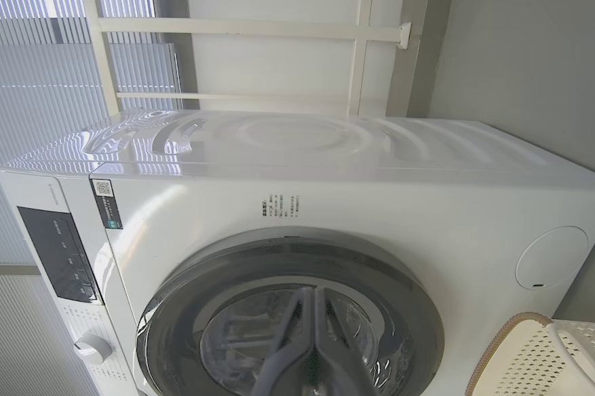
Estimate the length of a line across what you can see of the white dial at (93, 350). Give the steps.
Real size ~ 4.5 cm
Edge pixels: (80, 337), (103, 360)
Size in the image = sqrt((103 - 80)**2 + (360 - 337)**2) = 33 px
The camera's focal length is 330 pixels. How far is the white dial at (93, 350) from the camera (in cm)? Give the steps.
Distance from the camera = focal length * real size / size in the image = 330 * 4.5 / 33 = 45.0 cm
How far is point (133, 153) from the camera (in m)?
0.406
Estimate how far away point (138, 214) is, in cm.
37.0
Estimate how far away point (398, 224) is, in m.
0.374
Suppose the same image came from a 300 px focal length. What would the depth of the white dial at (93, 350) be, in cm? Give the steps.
Distance from the camera = focal length * real size / size in the image = 300 * 4.5 / 33 = 40.9 cm
